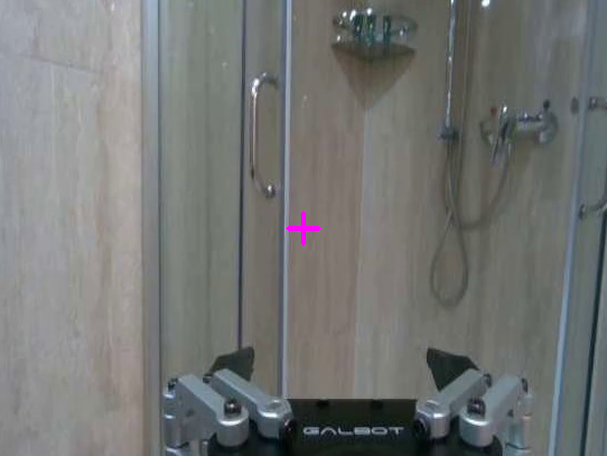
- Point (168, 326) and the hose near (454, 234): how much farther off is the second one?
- 25.9cm.
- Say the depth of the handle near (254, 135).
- 57.7cm.
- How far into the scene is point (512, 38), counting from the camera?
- 100.3cm.
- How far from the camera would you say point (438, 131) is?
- 113.1cm.
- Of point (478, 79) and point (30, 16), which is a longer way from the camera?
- Point (478, 79).
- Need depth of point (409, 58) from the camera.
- 124.0cm.
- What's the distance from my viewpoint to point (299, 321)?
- 122.0cm.
